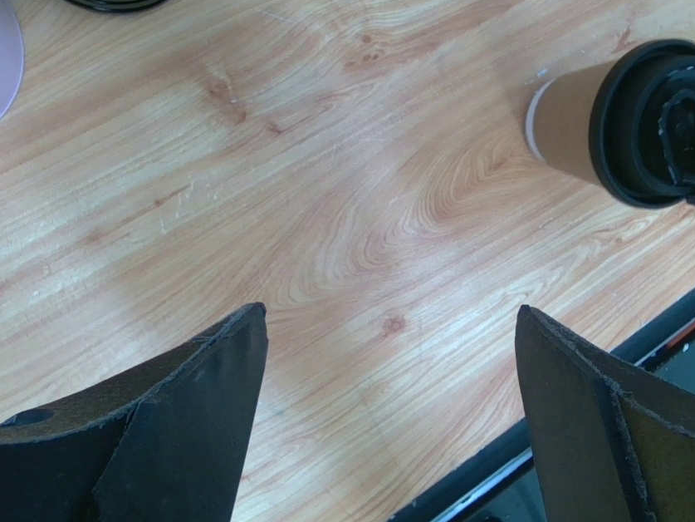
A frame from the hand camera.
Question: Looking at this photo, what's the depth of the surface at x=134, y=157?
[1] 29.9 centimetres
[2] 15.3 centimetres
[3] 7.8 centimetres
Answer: [1] 29.9 centimetres

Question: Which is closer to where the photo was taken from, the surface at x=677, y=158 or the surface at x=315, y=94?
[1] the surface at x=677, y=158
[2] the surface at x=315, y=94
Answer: [1] the surface at x=677, y=158

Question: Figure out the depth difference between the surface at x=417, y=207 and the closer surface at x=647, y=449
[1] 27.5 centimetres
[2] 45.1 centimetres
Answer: [1] 27.5 centimetres

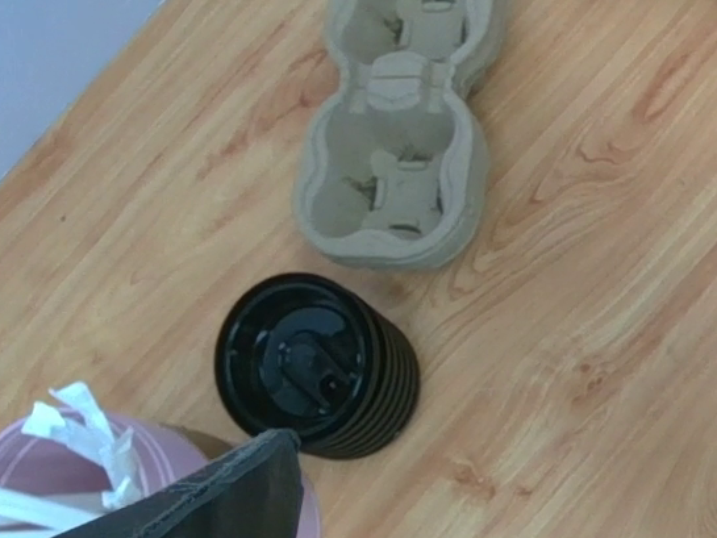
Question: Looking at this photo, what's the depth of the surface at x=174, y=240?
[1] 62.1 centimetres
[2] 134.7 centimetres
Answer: [1] 62.1 centimetres

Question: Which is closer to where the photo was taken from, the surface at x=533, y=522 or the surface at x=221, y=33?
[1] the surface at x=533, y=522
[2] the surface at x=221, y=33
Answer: [1] the surface at x=533, y=522

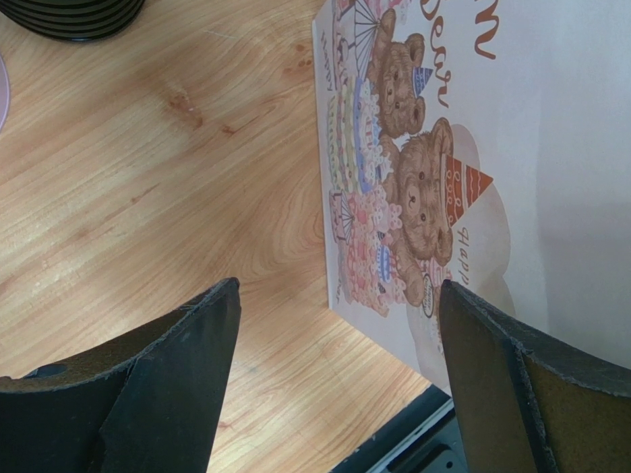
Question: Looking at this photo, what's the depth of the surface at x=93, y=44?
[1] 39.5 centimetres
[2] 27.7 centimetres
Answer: [2] 27.7 centimetres

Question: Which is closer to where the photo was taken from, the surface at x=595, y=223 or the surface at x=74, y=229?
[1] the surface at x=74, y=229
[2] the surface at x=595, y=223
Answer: [2] the surface at x=595, y=223

